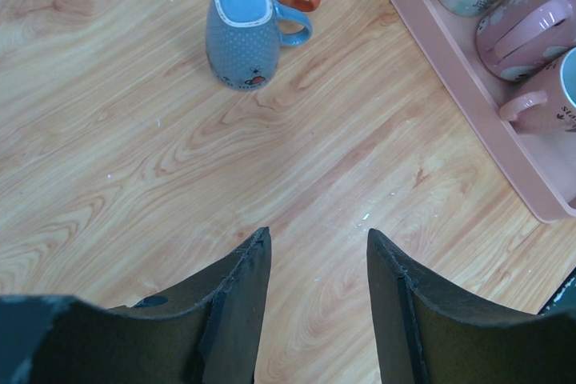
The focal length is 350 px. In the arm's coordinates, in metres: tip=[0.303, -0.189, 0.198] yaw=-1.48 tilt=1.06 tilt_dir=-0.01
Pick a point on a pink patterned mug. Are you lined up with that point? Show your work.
Pink patterned mug: pixel (530, 30)
Going straight down, the gripper lands at: (283, 244)
Offset right in the picture ≈ 0.189 m
Offset up in the picture ≈ 0.175 m
Picture right, in the arm's axes = (cos(yaw), sin(yaw)) = (cos(-1.48), sin(-1.48)) = (0.091, -0.996)
Picture up, in the arm's axes = (-sin(yaw), cos(yaw)) = (0.996, 0.091)
Move = offset right × picture right + offset up × picture up = 0.189 × (0.091, -0.996) + 0.175 × (0.996, 0.091) = (0.191, -0.172) m
Target = tip + move = (0.303, -0.189) + (0.191, -0.172) = (0.494, -0.361) m
Length of the move = √(0.191² + (-0.172)²) = 0.257 m
Lined up (within 0.02 m)? 0.257 ≥ 0.02, so no
